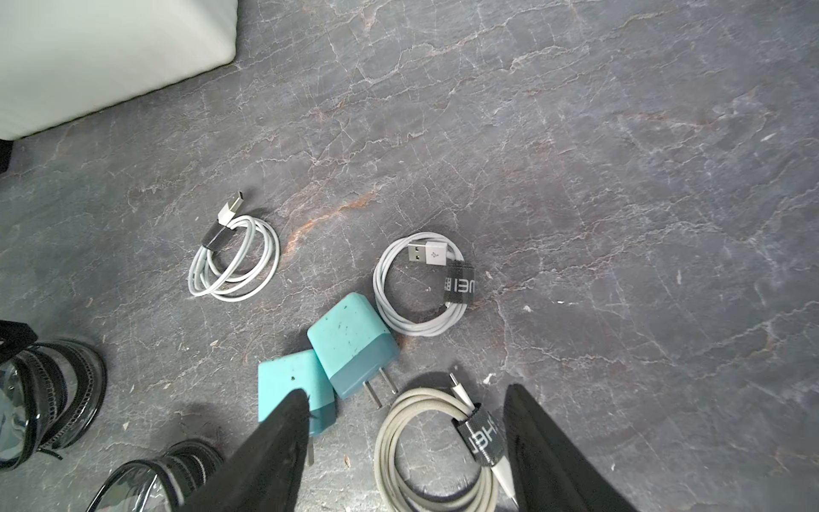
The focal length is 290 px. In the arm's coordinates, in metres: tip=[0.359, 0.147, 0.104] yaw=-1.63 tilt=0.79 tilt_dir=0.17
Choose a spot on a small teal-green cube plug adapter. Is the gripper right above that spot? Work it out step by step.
Small teal-green cube plug adapter: pixel (351, 338)
Where the gripper would land: (436, 379)
Gap right in the image ~ -0.047 m
Gap up in the image ~ 0.022 m
Image right, in the arm's axes = (cos(yaw), sin(yaw)) = (cos(-1.63), sin(-1.63)) = (-0.059, -0.998)
Image up, in the arm's axes = (-sin(yaw), cos(yaw)) = (0.998, -0.059)
Move = gap right * image right + gap up * image up = -0.047 * (-0.059, -0.998) + 0.022 * (0.998, -0.059) = (0.025, 0.046) m
New position = tip + move = (0.359, 0.147) + (0.025, 0.046) = (0.384, 0.193) m
Distance to move = sqrt(0.025**2 + 0.046**2) = 0.052 m
Lined up (within 0.02 m)? 0.052 >= 0.02, so no
